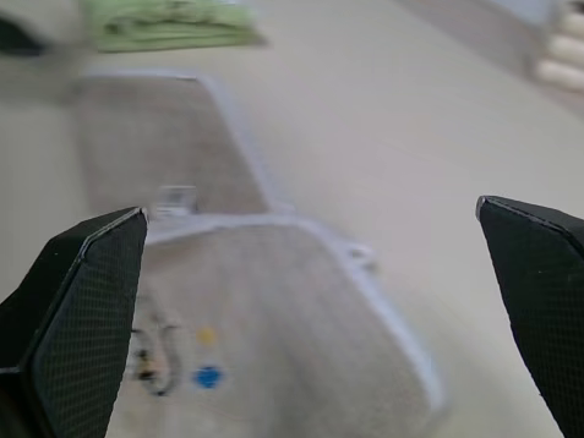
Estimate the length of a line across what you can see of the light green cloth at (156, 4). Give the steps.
Real size ≈ 14.4 cm
Edges: (84, 8), (237, 1)
Apparent size = √((237 − 84)² + (8 − 1)²) = 153 px
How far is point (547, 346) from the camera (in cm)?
7.7
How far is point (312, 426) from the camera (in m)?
0.192
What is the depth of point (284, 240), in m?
0.258
